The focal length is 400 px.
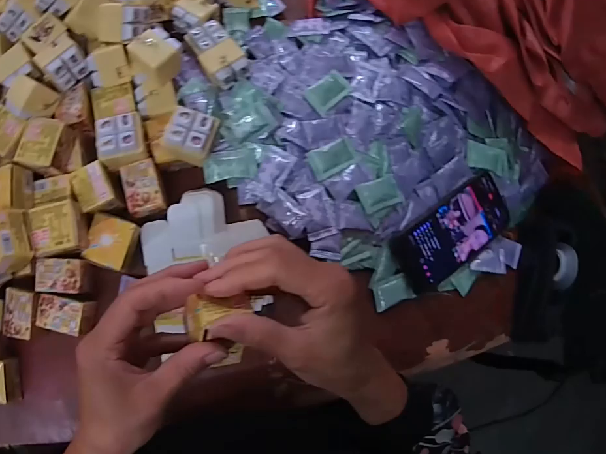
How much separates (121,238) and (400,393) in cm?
29.1

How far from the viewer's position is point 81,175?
1.137ft

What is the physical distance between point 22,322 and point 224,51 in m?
0.354

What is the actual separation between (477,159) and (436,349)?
0.749 ft

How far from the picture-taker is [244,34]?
0.441 metres

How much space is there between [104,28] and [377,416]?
0.451 m

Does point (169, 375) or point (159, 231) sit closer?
point (169, 375)

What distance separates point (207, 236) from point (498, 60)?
15.34 inches

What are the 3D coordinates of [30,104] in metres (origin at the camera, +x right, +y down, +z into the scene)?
(-0.262, -0.133, 0.319)

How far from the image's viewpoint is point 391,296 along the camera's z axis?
0.432 metres

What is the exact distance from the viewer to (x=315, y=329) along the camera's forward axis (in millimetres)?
251

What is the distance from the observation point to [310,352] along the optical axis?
250 millimetres

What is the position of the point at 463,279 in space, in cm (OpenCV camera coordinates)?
(19.7, 5.7, 45.3)

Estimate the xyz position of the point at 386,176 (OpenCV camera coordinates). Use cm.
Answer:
(9.5, -5.6, 43.9)

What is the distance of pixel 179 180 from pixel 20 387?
0.983 feet

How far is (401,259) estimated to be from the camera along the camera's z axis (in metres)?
0.437

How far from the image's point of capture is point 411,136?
0.443m

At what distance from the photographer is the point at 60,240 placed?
0.315 m

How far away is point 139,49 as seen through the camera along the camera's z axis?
340mm
